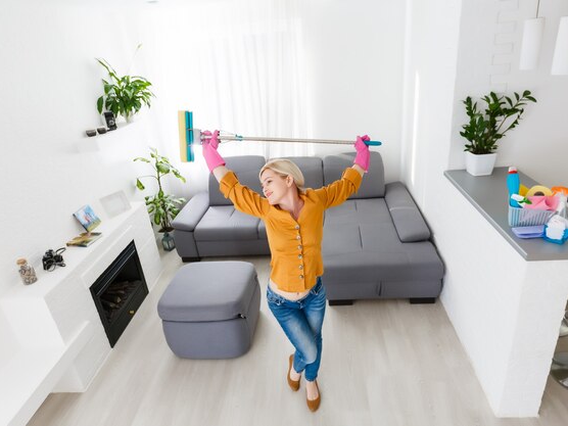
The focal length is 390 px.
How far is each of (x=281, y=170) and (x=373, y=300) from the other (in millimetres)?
1735

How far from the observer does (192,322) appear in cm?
260

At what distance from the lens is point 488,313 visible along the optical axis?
218 centimetres

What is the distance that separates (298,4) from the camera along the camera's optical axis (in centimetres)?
389

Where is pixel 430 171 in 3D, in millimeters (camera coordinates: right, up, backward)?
(1194, 342, -3148)

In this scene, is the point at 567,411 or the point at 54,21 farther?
the point at 54,21

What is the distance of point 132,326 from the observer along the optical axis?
3.15m

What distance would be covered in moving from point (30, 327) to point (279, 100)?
3059 mm

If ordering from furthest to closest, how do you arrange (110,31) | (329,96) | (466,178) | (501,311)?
(329,96) → (110,31) → (466,178) → (501,311)

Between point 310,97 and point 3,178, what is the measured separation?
9.69 feet

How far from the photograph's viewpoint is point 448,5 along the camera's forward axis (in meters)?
2.47

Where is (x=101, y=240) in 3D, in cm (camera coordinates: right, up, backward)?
(-137, -21, -289)

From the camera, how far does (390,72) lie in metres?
4.06

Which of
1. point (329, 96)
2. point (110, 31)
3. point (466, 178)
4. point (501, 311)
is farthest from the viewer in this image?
point (329, 96)

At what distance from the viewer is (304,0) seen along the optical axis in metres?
3.88

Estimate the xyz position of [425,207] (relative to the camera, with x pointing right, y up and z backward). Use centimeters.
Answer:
(124, 5, -339)

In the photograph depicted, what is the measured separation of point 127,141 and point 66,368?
2087mm

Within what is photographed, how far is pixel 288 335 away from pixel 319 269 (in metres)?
0.42

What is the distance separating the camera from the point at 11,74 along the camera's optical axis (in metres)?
2.41

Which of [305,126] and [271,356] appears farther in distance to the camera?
[305,126]

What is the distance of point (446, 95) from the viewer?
2.58 metres

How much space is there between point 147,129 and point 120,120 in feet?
1.87
